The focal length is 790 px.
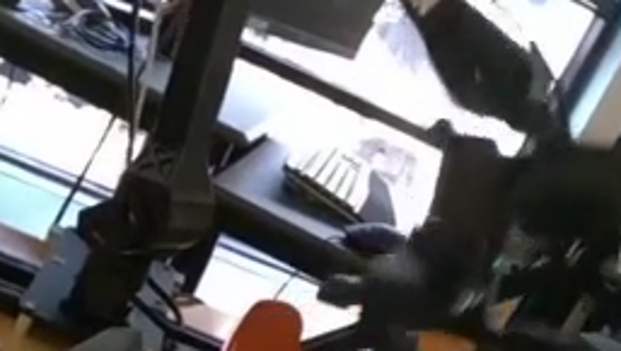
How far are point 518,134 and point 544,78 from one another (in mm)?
42

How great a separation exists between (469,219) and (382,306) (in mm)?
81

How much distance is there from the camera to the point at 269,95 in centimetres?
345.6

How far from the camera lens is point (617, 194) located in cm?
49.4

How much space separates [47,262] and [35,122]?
8.589 ft

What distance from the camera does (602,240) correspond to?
1.625 feet

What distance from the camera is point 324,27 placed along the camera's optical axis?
1302 millimetres

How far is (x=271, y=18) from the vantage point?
44.92 inches

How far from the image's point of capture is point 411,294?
0.51 metres

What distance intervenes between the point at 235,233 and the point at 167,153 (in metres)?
0.46

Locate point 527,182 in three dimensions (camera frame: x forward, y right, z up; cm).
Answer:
(50.7, 13.9, -0.5)

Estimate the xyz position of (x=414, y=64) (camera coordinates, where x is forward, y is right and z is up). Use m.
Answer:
(3.435, 0.444, 0.473)

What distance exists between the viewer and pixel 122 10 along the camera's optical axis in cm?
142.5

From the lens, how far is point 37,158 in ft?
10.56

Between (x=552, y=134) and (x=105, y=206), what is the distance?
14.40 inches

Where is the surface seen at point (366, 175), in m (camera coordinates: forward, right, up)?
(1.525, 0.106, -0.002)

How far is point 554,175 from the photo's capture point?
0.50 meters

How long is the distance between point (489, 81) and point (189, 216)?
10.93 inches
